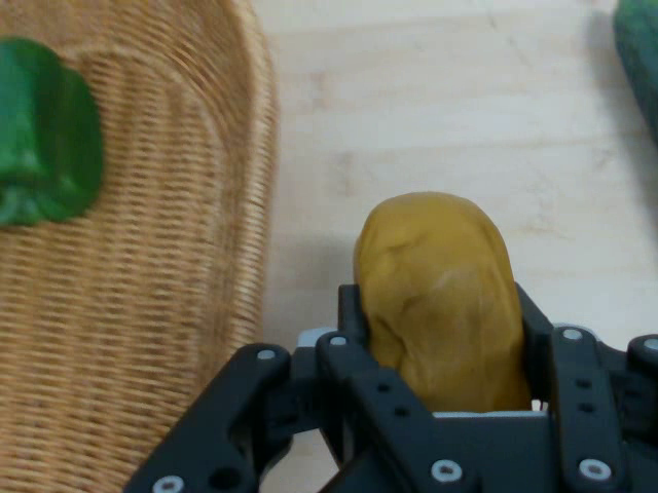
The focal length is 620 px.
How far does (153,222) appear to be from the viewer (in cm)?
31.1

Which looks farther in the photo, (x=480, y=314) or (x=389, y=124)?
(x=389, y=124)

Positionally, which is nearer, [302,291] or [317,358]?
[317,358]

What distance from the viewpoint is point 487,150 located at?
307 mm

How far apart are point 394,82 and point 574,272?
13.2 cm

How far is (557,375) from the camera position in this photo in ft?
0.405

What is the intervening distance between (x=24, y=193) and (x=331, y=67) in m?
0.166

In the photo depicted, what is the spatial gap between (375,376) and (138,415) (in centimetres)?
19.1

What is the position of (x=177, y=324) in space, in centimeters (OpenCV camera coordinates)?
(-7.2, 3.7, 29.4)

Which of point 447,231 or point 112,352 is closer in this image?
point 447,231

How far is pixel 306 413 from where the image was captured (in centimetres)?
14.4

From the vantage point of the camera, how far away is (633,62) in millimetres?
296

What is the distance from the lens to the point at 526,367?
164 mm

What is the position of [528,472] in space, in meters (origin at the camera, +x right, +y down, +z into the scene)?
(0.032, 0.037, 0.101)

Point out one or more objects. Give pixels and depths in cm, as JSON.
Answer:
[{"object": "yellow-brown potato", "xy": [441, 298], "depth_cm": 16.5}]

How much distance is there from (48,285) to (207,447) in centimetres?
23.1

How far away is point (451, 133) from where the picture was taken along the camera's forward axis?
313 mm

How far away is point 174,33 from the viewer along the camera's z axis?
1.032 feet
